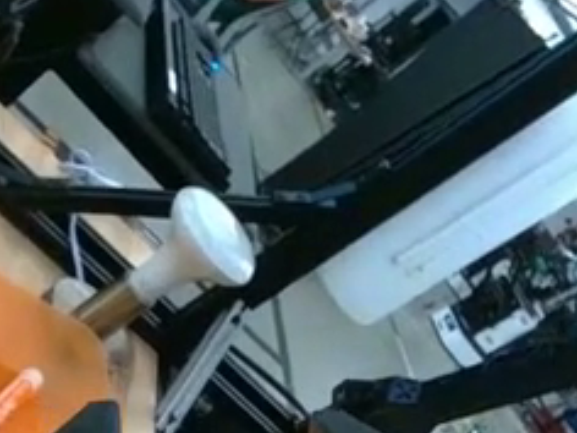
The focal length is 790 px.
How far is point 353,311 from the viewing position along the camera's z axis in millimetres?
4091

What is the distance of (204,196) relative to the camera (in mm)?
638

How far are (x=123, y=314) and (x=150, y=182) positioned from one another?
37.7cm

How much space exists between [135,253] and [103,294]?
0.589 feet

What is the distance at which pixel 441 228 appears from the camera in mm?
3909

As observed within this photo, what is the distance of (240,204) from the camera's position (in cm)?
70.8

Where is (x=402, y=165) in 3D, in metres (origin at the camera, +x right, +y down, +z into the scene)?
(0.088, -0.039, 0.675)

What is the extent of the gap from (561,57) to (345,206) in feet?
0.633

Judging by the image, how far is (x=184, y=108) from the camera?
1.040 meters

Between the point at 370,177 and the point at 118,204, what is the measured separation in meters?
0.222

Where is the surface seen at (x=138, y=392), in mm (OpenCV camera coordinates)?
(-135, 158, 689)

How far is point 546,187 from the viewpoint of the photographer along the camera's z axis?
3819 millimetres

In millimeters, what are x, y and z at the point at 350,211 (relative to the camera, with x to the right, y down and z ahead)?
(50, -2, 698)

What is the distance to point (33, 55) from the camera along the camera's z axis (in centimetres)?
92.2

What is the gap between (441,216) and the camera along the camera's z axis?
3.891 m

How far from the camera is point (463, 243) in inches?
154.94
